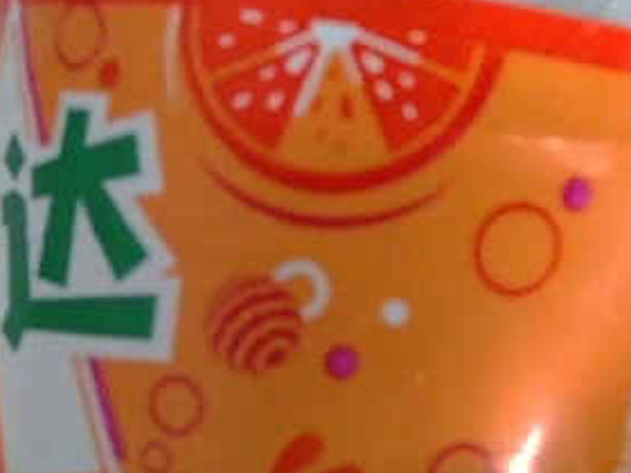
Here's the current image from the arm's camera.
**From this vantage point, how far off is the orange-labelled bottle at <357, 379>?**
0.055 m

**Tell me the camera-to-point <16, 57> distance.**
0.060 m

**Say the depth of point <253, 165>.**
0.054 m

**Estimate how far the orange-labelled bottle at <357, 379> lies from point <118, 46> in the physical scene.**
0.026 m

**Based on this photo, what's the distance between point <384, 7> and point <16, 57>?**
0.026 m

